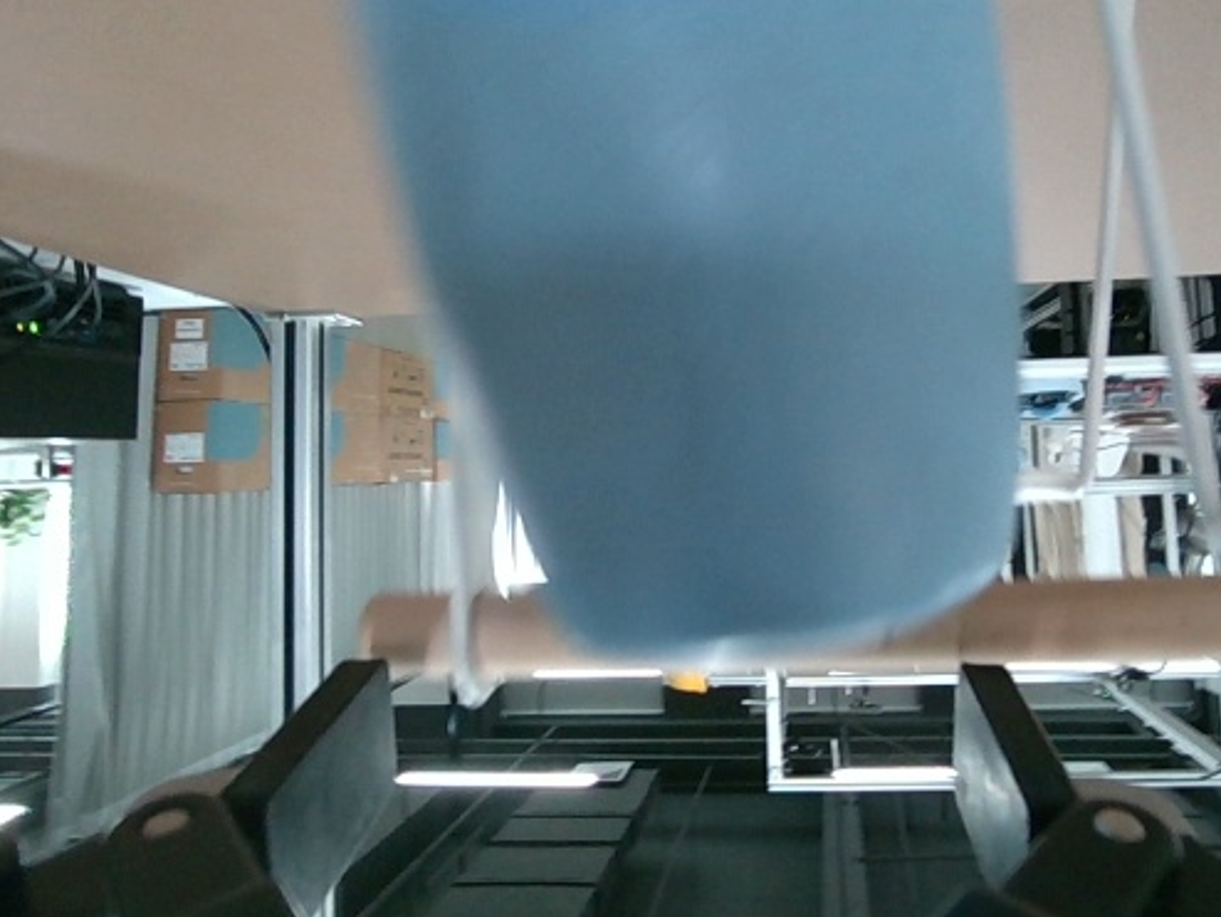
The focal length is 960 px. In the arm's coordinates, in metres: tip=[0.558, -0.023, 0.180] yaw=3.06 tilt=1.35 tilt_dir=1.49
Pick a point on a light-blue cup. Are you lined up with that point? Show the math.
Light-blue cup: at (678, 198)
Going straight down, the gripper lands: above the picture
Gap right in the picture ~ 0.007 m
Gap up in the picture ~ 0.075 m (as if seen from straight overhead; perspective puts the point's pixel below the landing spot)
Picture right, in the arm's axes = (cos(yaw), sin(yaw)) = (cos(3.06), sin(3.06)) = (-0.997, 0.082)
Picture up, in the arm's axes = (-sin(yaw), cos(yaw)) = (-0.082, -0.997)
Move = gap right * picture right + gap up * picture up = 0.007 * (-0.997, 0.082) + 0.075 * (-0.082, -0.997) = (-0.013, -0.074) m
Target = tip + move = (0.558, -0.023) + (-0.013, -0.074) = (0.545, -0.097) m
Distance to move = sqrt((-0.013)**2 + (-0.074)**2) = 0.075 m
Lined up (within 0.02 m)? 0.075 >= 0.02, so no
